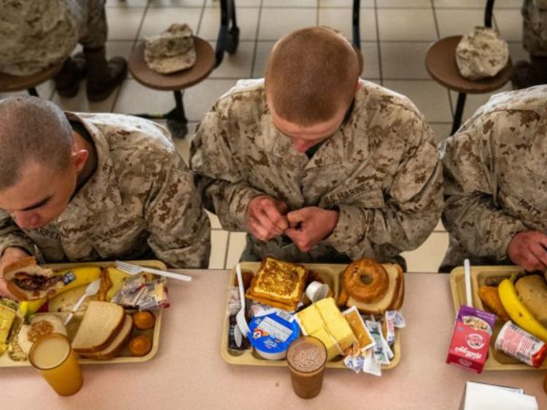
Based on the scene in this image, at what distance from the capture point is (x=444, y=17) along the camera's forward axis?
4.81 metres

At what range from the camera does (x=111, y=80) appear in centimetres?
433

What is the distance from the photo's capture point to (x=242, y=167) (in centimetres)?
199

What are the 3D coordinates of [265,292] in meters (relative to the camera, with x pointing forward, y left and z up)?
(1.71, 0.02, -0.27)

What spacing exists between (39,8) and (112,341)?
2.23 meters

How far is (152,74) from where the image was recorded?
3492 mm

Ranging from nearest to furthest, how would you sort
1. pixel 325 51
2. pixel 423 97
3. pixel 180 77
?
pixel 325 51 → pixel 180 77 → pixel 423 97

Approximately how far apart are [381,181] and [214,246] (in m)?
1.64

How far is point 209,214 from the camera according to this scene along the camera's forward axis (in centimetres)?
359

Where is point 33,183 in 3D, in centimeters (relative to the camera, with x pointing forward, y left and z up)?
(158, 66, 6)

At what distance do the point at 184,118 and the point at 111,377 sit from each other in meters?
2.59

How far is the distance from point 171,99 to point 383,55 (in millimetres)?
1742

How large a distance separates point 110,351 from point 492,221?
132 centimetres

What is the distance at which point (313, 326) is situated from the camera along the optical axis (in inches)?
62.8

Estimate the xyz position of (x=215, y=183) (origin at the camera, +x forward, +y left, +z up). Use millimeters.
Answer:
(2063, 211, 77)

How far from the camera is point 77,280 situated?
1.84m

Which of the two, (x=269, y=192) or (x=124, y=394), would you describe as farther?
(x=269, y=192)

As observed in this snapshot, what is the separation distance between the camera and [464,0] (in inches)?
196

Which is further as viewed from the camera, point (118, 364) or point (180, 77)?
point (180, 77)

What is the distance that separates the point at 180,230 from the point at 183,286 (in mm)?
210

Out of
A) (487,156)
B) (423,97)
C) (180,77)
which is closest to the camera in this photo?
(487,156)

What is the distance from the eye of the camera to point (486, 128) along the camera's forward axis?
1822 mm

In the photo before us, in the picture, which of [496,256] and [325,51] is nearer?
[325,51]
